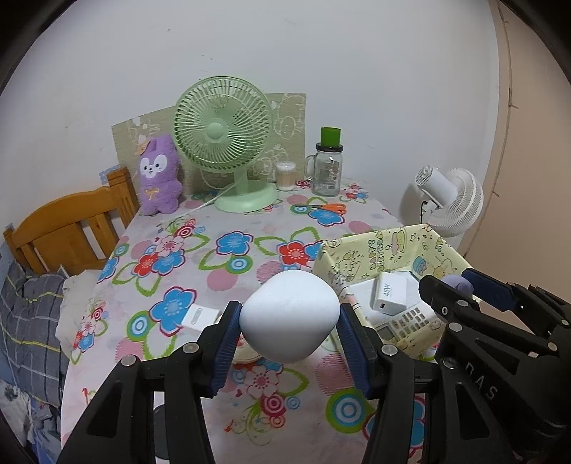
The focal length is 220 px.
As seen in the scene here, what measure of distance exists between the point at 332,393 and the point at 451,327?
19.1 cm

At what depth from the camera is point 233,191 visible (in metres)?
0.567

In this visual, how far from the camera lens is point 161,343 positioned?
9.93 inches

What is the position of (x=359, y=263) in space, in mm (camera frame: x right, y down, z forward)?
(101, 19, 295)

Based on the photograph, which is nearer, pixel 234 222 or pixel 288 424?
pixel 288 424

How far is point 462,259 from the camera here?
23.6 cm

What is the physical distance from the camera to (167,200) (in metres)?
0.518

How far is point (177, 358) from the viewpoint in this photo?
66mm

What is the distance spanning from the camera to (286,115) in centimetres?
55.6

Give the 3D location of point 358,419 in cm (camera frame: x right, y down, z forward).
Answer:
(7.8, 18.8, 17.9)

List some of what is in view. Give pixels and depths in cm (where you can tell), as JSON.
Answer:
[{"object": "remote control", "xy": [407, 319], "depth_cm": 24.8}, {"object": "chair", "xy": [71, 224]}, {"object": "charger", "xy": [390, 291], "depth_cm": 27.9}, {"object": "cotton swab jar", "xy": [286, 175], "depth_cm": 59.4}, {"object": "desk fan", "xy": [223, 135], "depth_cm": 36.7}, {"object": "plush toy", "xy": [156, 175], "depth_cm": 48.1}]

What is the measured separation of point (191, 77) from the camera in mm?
418

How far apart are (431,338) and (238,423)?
21.7 cm

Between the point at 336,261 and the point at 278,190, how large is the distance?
0.398m

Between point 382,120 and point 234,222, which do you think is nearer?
point 234,222

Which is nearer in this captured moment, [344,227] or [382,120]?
[344,227]

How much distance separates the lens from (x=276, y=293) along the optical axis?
11.2 centimetres
